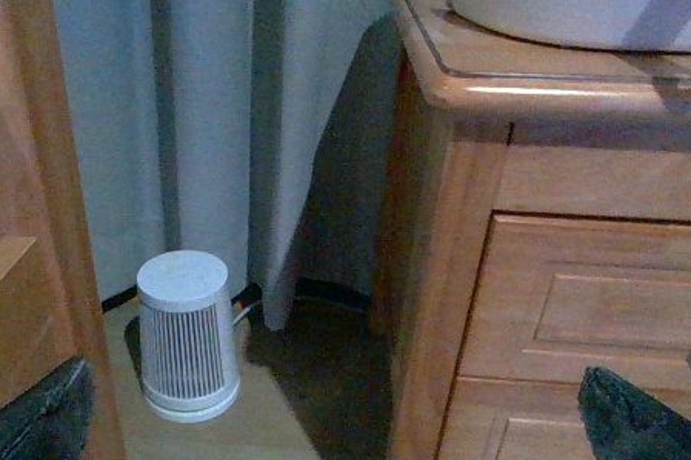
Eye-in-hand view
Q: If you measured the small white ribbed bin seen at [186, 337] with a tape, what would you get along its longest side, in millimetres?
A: About 219 millimetres
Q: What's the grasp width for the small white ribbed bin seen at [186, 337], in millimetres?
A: About 114 millimetres
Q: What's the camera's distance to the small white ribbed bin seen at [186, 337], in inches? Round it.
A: About 29 inches
